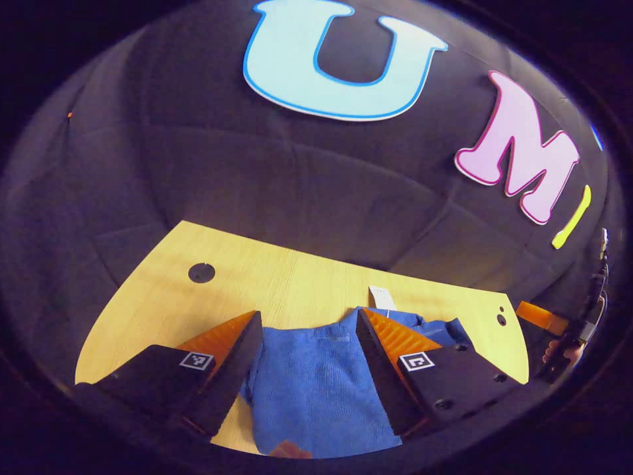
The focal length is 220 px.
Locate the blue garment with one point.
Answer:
(315, 390)

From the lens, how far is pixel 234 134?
27.7cm

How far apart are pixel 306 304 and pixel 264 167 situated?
0.29 metres

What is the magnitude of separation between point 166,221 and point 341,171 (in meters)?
0.48

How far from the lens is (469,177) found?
0.28 meters

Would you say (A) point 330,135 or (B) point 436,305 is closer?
(A) point 330,135

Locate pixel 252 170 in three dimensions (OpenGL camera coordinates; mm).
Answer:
(-105, 127, -323)

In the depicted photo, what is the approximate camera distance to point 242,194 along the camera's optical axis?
0.36 metres

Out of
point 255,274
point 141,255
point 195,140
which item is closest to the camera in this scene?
point 195,140

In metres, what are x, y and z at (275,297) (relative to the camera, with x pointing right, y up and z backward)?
(-0.077, -0.131, -0.382)

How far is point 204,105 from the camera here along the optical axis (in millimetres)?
238

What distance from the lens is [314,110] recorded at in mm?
240

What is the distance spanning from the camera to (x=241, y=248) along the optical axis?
46.4 centimetres

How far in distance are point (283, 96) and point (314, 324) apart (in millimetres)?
419

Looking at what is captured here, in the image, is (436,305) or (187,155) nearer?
(187,155)

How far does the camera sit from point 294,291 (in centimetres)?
40.6

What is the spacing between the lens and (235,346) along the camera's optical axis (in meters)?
0.09

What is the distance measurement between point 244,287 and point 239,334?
0.30 m
